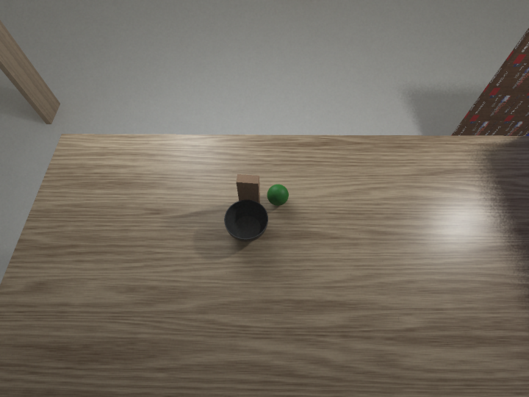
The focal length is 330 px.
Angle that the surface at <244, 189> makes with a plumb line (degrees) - 0°
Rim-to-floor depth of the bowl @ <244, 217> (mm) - 61 mm
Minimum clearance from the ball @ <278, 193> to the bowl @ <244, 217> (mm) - 42 mm
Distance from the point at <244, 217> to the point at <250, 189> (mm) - 117 mm
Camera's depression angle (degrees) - 60°
